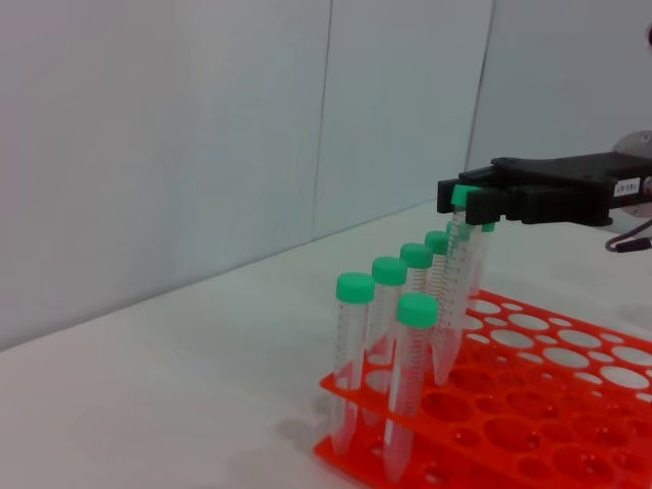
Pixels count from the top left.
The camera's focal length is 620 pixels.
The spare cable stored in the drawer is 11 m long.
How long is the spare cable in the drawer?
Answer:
11 m
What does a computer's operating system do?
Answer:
It manages the computer's hardware and lets other programs run.
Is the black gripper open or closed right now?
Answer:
It is closed around the top of a tube.
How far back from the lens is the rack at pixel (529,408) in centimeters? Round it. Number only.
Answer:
37
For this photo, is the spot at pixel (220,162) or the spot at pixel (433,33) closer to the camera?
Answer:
spot at pixel (220,162)
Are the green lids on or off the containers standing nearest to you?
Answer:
The green lids are on.
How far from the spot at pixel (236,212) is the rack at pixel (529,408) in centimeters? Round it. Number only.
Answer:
34
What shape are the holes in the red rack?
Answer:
The holes are round.
